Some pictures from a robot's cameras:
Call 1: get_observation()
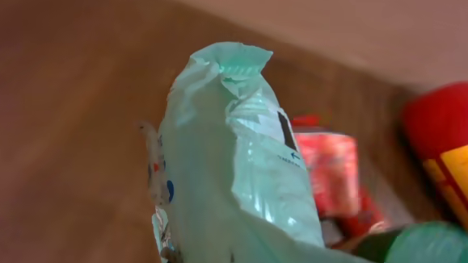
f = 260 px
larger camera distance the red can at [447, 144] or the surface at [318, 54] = surface at [318, 54]
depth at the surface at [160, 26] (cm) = 26
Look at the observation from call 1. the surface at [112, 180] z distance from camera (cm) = 17
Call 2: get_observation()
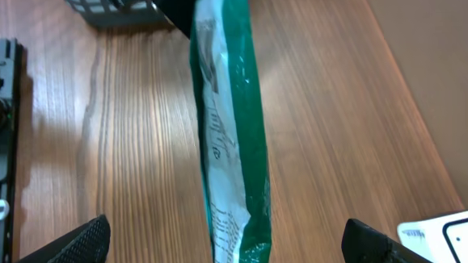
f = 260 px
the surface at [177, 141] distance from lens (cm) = 44
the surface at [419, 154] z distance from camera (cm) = 51
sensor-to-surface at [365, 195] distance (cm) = 46
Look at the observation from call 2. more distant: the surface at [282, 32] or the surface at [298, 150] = surface at [282, 32]
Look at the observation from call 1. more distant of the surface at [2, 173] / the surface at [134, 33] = surface at [134, 33]
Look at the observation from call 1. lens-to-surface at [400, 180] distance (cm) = 22
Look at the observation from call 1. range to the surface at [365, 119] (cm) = 25
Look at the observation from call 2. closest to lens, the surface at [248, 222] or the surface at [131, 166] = surface at [248, 222]
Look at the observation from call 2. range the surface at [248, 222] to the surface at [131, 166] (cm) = 35
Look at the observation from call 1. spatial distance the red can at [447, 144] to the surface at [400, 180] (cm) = 5
